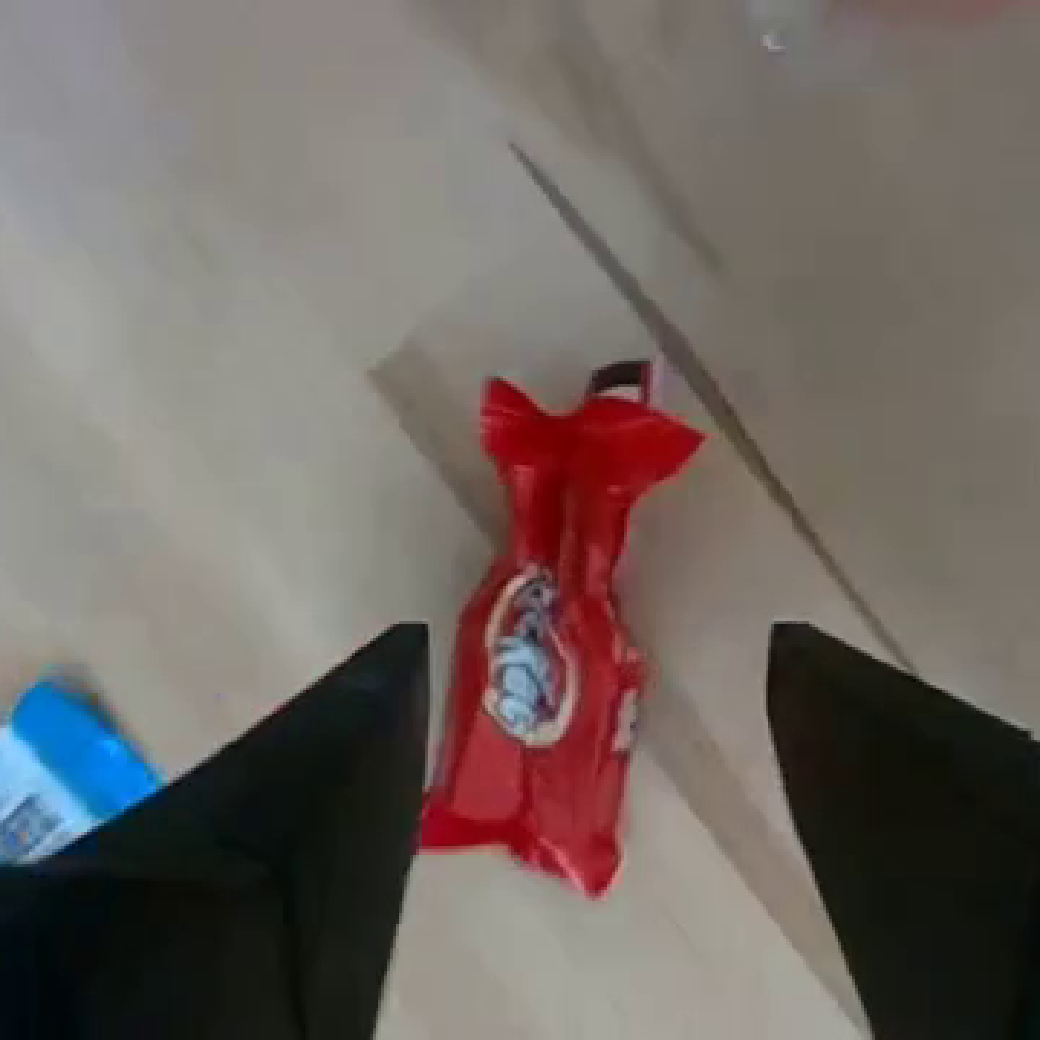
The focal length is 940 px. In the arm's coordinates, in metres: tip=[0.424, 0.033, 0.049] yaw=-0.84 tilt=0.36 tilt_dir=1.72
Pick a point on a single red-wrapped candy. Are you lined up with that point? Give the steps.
Single red-wrapped candy: at (550, 680)
Going straight down, the gripper lands at: (686, 584)
Offset right in the image ≈ -0.019 m
Offset up in the image ≈ -0.014 m
Image right, in the arm's axes = (cos(yaw), sin(yaw)) = (cos(-0.84), sin(-0.84)) = (0.667, -0.745)
Image up, in the arm's axes = (-sin(yaw), cos(yaw)) = (0.745, 0.667)
Move = offset right × image right + offset up × image up = -0.019 × (0.667, -0.745) + (-0.014) × (0.745, 0.667) = (-0.023, 0.005) m
Target = tip + move = (0.424, 0.033) + (-0.023, 0.005) = (0.401, 0.038) m
Length of the move = √((-0.023)² + 0.005²) = 0.024 m
Lined up (within 0.02 m)? 0.024 ≥ 0.02, so no
